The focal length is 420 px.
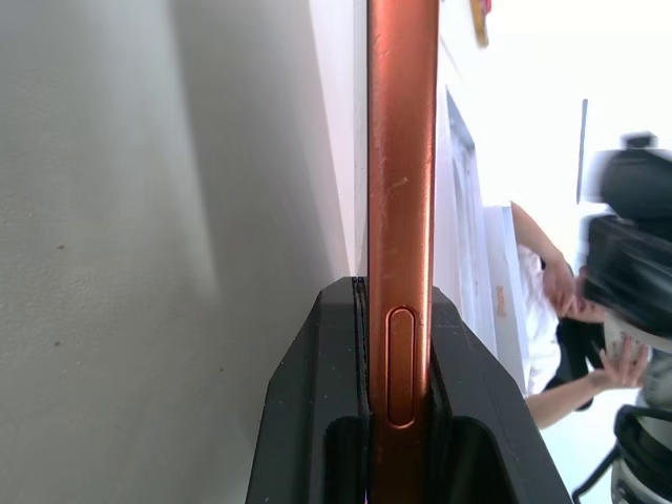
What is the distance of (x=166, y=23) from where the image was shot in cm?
8.9

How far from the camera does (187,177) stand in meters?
0.088

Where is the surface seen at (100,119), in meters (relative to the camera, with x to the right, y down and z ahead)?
(-0.042, -0.024, 0.073)

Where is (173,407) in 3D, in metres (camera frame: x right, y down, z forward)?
(-0.030, 0.029, 0.078)

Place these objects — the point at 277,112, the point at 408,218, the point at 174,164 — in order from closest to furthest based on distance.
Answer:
the point at 408,218 < the point at 174,164 < the point at 277,112

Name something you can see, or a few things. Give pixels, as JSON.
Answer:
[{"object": "person", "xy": [555, 314]}]

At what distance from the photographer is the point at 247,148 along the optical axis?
4.10 inches

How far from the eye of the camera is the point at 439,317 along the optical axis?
76 mm

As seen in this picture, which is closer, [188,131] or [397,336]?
[397,336]

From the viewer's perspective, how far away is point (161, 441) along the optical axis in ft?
0.245

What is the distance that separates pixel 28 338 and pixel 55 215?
1.9cm

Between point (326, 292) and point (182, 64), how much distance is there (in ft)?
0.195

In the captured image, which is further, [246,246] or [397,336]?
[246,246]

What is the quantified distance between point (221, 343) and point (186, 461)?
0.023m

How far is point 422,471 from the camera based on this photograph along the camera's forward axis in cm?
6.4

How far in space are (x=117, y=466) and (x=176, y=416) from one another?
0.040 feet

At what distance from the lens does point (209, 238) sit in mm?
90

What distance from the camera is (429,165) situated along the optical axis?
0.062 m
